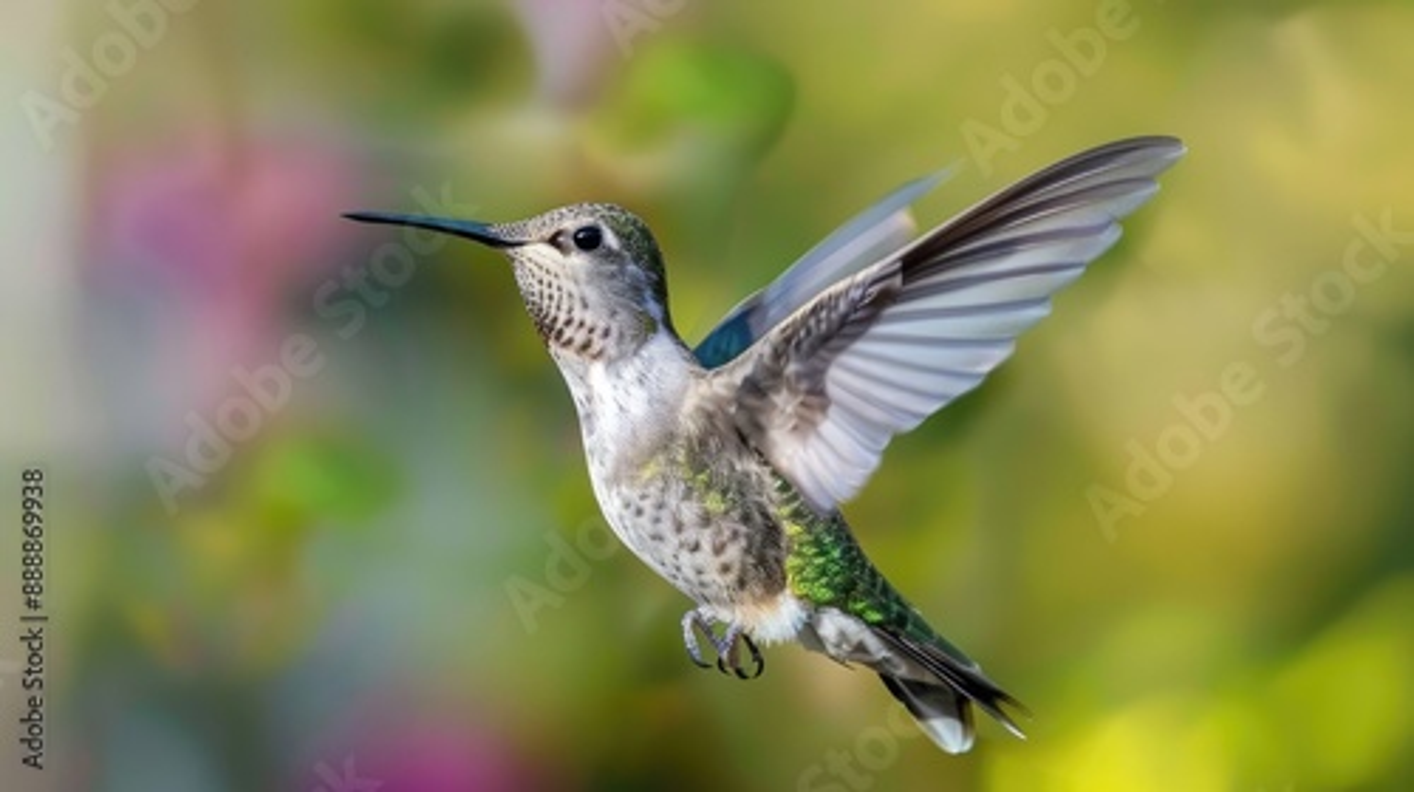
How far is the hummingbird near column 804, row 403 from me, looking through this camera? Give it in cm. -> The depth is 30.5 centimetres.
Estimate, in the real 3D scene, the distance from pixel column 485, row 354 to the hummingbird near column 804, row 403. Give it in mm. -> Around 150 millimetres.
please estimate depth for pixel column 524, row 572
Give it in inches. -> Estimated at 17.8 inches.
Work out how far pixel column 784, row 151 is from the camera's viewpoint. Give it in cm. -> Its depth is about 44.8 centimetres.
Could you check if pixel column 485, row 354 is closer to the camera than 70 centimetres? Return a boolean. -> True
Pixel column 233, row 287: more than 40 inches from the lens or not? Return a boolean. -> False
